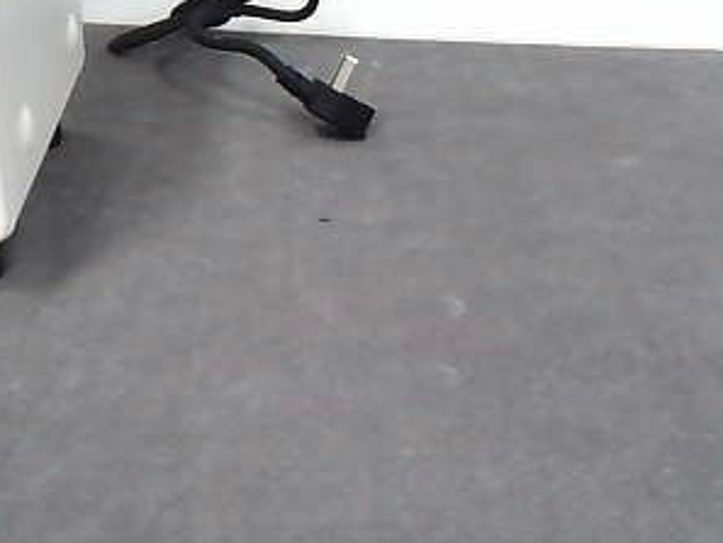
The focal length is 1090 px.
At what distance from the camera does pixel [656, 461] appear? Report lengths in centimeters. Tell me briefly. About 35.9 centimetres.
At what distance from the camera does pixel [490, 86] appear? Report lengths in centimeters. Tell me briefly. About 68.9 centimetres.
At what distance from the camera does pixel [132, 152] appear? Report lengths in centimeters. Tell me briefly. About 55.6 centimetres.
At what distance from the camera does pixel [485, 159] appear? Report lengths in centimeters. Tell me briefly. About 58.3 centimetres.
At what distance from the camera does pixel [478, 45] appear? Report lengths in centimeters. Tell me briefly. About 76.1 centimetres.
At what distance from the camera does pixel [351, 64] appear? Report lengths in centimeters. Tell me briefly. About 58.9 centimetres.
